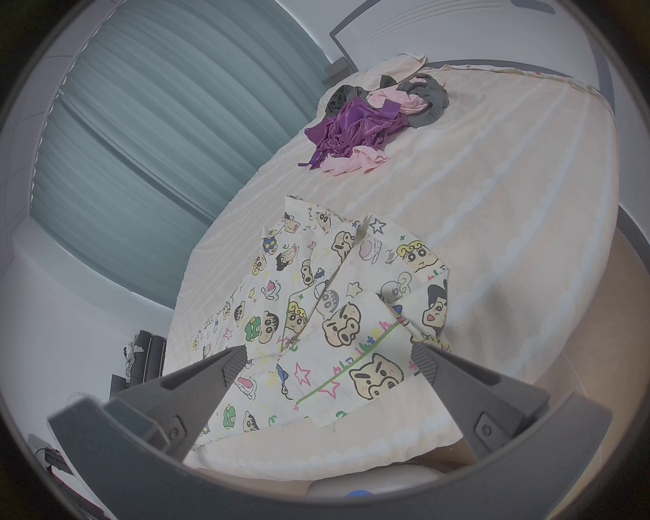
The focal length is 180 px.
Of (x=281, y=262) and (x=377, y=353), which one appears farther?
(x=281, y=262)

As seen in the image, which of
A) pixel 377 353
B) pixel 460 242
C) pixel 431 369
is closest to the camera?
pixel 431 369

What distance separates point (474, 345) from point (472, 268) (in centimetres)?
7.6

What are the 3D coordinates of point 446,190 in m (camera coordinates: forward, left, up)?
(0.206, -0.172, 0.098)

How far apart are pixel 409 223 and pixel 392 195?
0.069 metres

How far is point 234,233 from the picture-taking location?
67.6 centimetres

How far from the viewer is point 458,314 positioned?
138 mm

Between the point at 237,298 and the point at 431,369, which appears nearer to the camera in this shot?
the point at 431,369

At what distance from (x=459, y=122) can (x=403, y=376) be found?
0.433m

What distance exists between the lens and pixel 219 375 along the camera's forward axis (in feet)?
0.205

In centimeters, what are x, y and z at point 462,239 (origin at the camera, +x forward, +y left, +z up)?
(16.7, -15.6, 2.3)

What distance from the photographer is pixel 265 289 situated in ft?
1.099

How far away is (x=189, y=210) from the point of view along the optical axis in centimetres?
134.5

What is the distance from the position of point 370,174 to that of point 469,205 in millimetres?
200

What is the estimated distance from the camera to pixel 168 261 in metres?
1.519

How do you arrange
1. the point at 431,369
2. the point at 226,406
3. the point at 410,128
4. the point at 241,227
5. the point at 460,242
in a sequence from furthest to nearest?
the point at 241,227, the point at 410,128, the point at 226,406, the point at 460,242, the point at 431,369

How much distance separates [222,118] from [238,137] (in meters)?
0.208

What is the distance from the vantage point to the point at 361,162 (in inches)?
12.80

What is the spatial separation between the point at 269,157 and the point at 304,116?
0.462 metres

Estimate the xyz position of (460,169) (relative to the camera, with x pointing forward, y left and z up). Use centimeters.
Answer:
(20.3, -20.4, 13.5)

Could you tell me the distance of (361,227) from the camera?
0.248 m

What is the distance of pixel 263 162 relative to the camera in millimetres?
1344

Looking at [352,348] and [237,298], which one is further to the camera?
[237,298]
